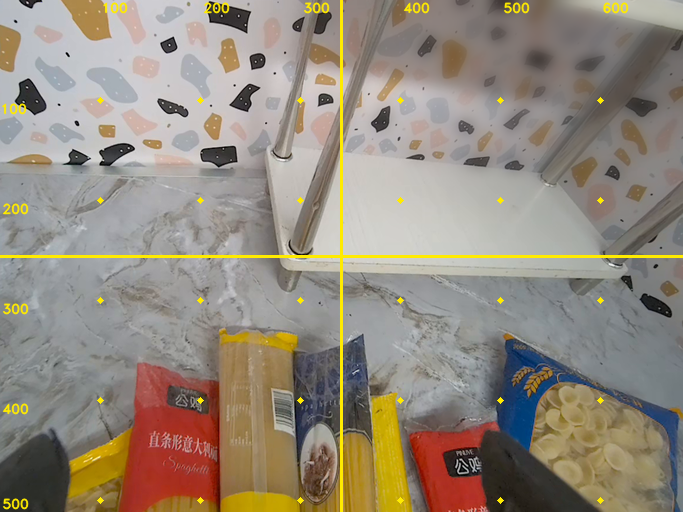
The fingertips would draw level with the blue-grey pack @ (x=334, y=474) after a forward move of 13.7 cm.
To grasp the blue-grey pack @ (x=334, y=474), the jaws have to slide right.
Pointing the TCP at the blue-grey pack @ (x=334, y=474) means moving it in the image down.
